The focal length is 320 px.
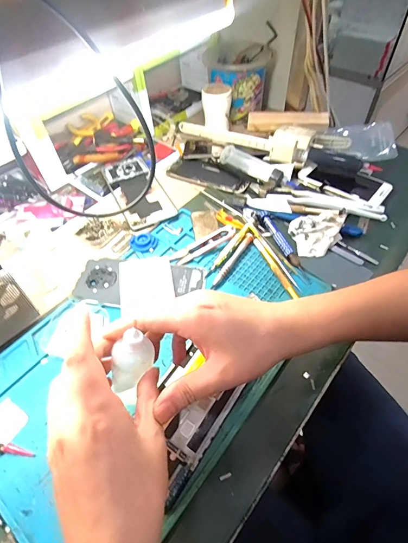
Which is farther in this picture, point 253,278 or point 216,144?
point 216,144

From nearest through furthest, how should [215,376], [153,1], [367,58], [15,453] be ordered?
[215,376] → [15,453] → [153,1] → [367,58]

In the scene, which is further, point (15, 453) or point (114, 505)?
point (15, 453)

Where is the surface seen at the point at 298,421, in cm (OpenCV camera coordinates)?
(8.9, 14.2, 30.3)

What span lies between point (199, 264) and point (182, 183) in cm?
17.7

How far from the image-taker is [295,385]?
12.72 inches

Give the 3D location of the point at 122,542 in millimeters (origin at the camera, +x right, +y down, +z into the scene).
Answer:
(-44, 148, 175)

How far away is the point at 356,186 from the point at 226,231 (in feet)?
0.83

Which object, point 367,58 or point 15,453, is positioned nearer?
point 15,453

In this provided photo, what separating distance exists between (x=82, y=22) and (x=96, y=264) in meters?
0.39

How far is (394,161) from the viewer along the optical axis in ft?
1.66

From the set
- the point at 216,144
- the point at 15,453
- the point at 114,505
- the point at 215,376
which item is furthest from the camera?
the point at 216,144

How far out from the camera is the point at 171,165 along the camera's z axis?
0.57 meters

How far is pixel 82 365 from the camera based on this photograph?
0.20 metres

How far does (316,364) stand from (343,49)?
1.13m

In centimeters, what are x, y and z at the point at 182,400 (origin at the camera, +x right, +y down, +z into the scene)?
(-1.6, 9.5, 23.6)

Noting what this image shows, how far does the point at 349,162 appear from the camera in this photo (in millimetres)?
517

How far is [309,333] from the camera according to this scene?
10.19 inches

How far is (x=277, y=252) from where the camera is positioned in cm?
41.8

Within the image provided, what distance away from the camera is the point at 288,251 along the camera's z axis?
1.391ft

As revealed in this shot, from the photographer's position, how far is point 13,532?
259 millimetres

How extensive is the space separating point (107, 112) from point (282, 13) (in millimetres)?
358

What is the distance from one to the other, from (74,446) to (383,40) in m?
1.30
